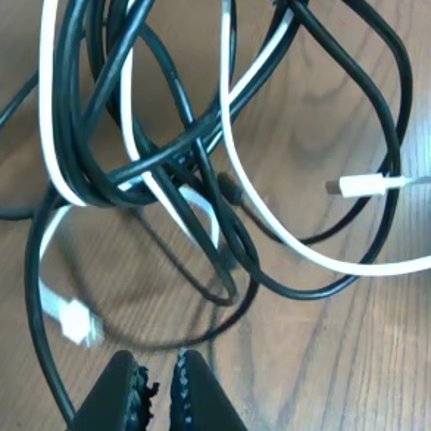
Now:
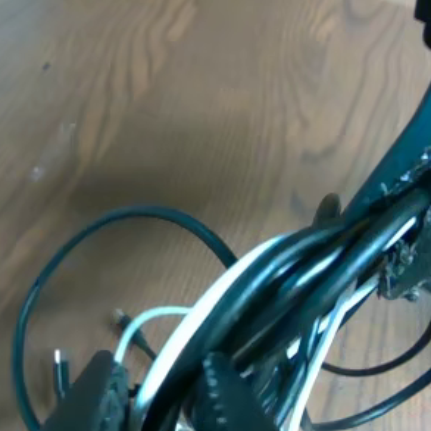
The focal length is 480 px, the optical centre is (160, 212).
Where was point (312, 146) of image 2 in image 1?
[315, 87]
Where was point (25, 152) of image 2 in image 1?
[15, 71]
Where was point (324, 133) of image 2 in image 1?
[328, 75]
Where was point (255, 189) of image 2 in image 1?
[253, 126]
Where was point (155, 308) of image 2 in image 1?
hidden
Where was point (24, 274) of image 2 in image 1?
[9, 196]
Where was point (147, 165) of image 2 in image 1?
[143, 94]
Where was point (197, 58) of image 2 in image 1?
out of view
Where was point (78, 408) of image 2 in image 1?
on the gripper
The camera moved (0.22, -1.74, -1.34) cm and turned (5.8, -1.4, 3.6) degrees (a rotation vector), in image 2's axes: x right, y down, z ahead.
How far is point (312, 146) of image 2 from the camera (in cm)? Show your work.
In image 1: (315, 87)
Lens distortion: small
Corrected for the turn = (315, 87) rotated by (-5.8, 1.4, -3.6) degrees = (318, 127)
Shift in y = 127 − 146 = -19 px
Pixels from centre = 127 − 212 = -85 px
Depth = (focal length × move down − pixels from centre × move ahead) ÷ shift = (480 × (-1.74) − (-85) × (-1.34)) ÷ (-19) = (-835.2 − 113.9) ÷ (-19) = -949.1 ÷ (-19) = 50.0 cm
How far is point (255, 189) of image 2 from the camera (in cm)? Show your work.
In image 1: (253, 126)
Lens distortion: small
Corrected for the turn = (253, 126) rotated by (-5.8, 1.4, -3.6) degrees = (260, 169)
Shift in y = 169 − 189 = -20 px
Pixels from centre = 169 − 212 = -43 px
Depth = (focal length × move down − pixels from centre × move ahead) ÷ shift = (480 × (-1.74) − (-43) × (-1.34)) ÷ (-20) = (-835.2 − 57.62) ÷ (-20) = -892.82 ÷ (-20) = 44.6 cm
